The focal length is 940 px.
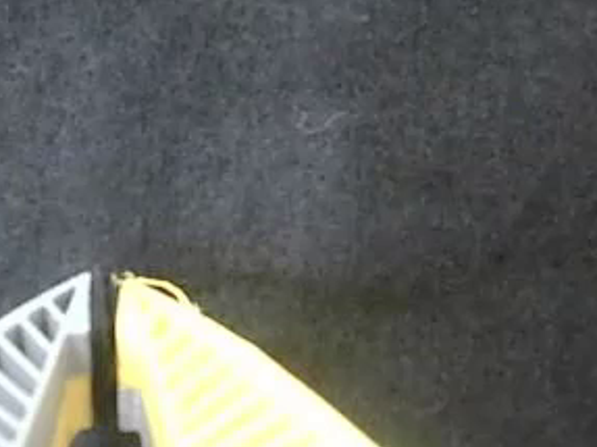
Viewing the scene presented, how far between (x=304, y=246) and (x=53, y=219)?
0.038m

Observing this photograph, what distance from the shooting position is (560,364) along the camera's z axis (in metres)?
0.146

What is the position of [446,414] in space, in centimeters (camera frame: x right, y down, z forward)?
(2.1, 2.7, 14.4)

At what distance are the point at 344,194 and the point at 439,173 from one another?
1.4 cm

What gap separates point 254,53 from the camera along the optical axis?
0.143 meters

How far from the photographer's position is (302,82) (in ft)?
0.472

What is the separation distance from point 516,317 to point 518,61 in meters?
0.038

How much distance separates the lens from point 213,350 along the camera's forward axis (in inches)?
4.32

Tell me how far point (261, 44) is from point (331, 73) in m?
0.012

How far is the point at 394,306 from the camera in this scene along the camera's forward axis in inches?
5.67

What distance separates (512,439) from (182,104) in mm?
67

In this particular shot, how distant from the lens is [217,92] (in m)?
0.142

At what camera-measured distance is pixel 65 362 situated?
0.109 metres

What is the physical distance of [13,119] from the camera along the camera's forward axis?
0.455 feet

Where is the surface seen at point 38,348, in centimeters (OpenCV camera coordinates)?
(-3.0, 1.5, 10.9)

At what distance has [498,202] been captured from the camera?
0.146 meters

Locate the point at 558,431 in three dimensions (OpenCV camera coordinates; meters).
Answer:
(0.036, 0.029, 0.146)

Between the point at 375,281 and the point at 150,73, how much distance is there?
46 millimetres
